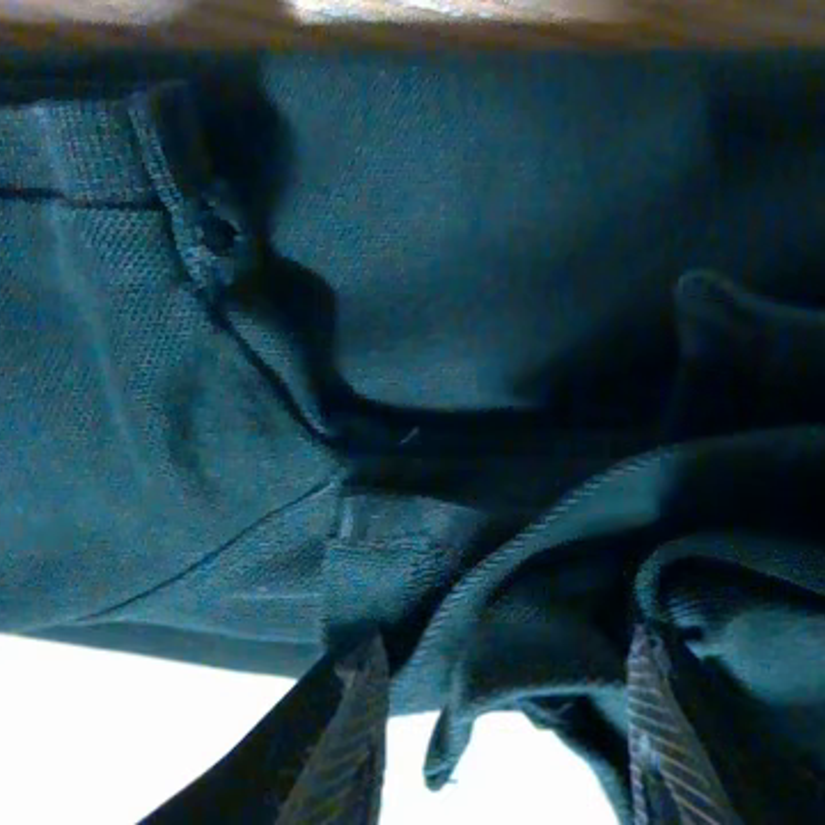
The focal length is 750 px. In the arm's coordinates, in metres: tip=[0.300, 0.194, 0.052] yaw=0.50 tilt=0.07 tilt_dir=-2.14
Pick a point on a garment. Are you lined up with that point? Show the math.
Garment: pixel (496, 356)
Going straight down, the gripper lands at: (515, 571)
Error right in the picture ≈ -0.006 m
Error up in the picture ≈ 0.025 m
Picture right, in the arm's axes = (cos(yaw), sin(yaw)) = (cos(0.50), sin(0.50)) = (0.878, 0.479)
Picture up, in the arm's axes = (-sin(yaw), cos(yaw)) = (-0.479, 0.878)
Move = error right · picture right + error up · picture up = -0.006 · (0.878, 0.479) + 0.025 · (-0.479, 0.878) = (-0.017, 0.019) m
Target = tip + move = (0.300, 0.194) + (-0.017, 0.019) = (0.283, 0.213) m
Length of the move = √((-0.017)² + 0.019²) = 0.025 m
Lined up (within 0.02 m)? 0.025 ≥ 0.02, so no
